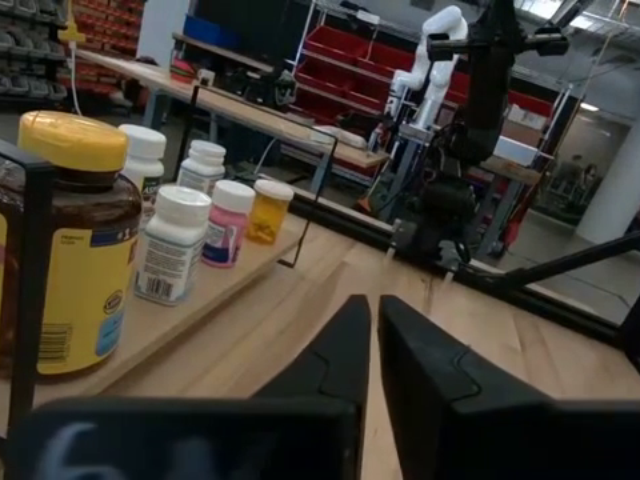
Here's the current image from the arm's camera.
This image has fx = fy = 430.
Measured point to point, the surface at column 424, row 399 and the yellow cap at pixel column 72, row 142 are 20.0 centimetres apart.
Between the surface at column 506, row 70 and the yellow cap at pixel column 72, row 142, the one lying at greater depth is the surface at column 506, row 70.
When the surface at column 8, row 368 and the surface at column 424, row 399 are compared by distance to the camera, the closer is the surface at column 424, row 399.
In the real scene, the surface at column 506, row 70 and the surface at column 574, row 104 are separated by 441.0 centimetres, point to point.
